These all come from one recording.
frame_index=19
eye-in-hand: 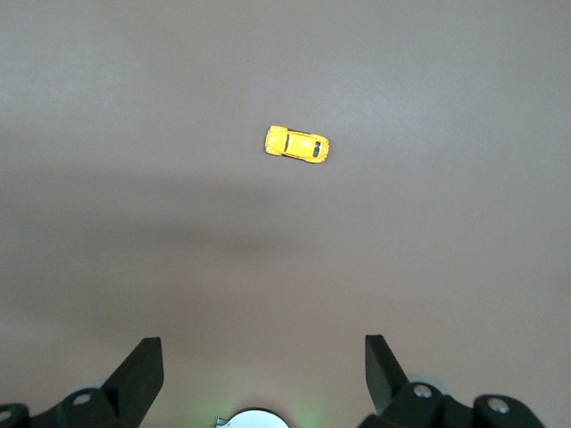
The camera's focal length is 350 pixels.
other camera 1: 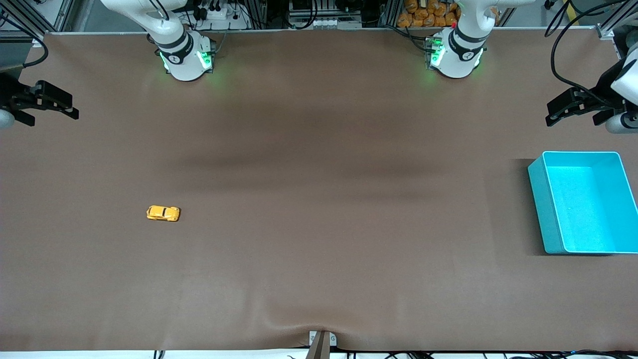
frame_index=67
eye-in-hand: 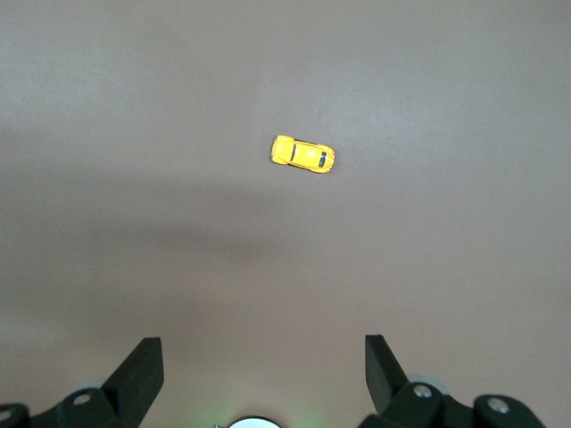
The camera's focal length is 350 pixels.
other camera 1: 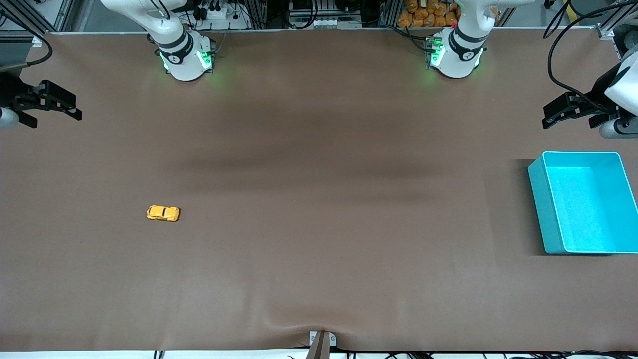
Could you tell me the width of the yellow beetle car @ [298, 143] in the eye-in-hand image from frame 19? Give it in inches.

1.6 in

